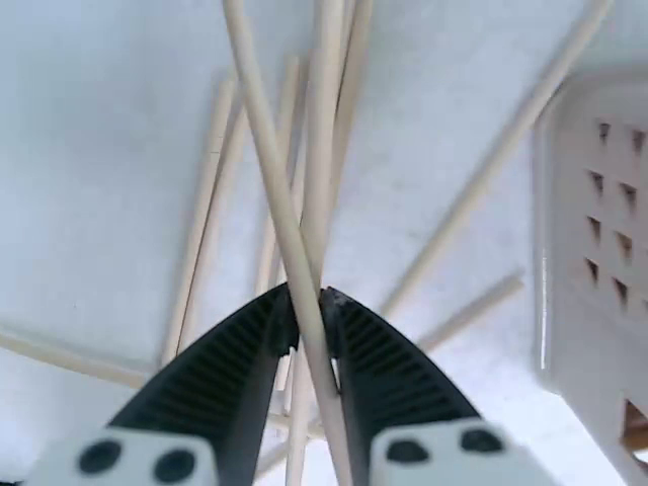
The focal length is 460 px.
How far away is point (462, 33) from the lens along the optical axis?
0.546 ft

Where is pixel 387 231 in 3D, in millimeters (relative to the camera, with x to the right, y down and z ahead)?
(28, -2, 189)

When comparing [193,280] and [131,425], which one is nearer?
[131,425]

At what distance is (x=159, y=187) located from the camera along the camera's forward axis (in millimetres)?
177

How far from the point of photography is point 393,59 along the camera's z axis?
0.549 feet

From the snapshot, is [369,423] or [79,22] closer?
[369,423]

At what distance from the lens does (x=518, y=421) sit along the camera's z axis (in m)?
0.227

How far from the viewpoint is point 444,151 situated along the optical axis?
0.590 ft

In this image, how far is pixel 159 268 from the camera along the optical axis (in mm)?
188

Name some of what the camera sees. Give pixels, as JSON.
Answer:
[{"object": "basket", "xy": [597, 244]}]

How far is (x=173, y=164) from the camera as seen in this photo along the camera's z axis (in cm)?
17.4

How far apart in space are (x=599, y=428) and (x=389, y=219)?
0.114m

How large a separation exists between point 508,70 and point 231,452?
0.160 m

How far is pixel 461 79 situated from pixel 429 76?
12 mm

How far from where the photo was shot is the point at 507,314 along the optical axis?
206mm

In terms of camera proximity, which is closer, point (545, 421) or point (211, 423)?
point (211, 423)

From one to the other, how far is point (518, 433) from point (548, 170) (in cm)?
13.2

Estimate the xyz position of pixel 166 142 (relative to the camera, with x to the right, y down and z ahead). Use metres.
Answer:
(-0.056, -0.035, 0.172)
